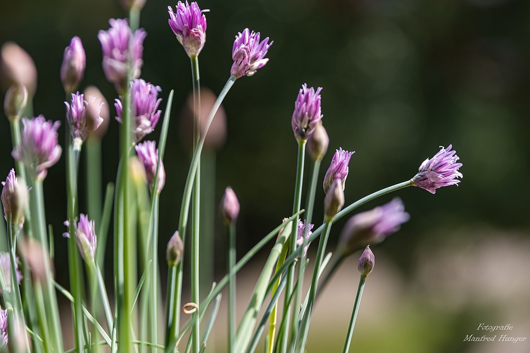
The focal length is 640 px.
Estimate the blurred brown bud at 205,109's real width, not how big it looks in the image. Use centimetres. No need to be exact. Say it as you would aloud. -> Two centimetres
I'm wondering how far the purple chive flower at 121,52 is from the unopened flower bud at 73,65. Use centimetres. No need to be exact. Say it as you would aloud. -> Four centimetres
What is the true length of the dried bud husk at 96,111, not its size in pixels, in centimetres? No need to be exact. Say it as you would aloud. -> Two centimetres
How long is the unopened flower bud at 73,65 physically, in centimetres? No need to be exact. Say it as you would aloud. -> Two centimetres
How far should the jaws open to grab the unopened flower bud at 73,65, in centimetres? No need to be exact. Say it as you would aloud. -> One centimetre
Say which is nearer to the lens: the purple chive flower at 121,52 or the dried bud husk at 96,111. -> The purple chive flower
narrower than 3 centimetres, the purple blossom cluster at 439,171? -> Yes
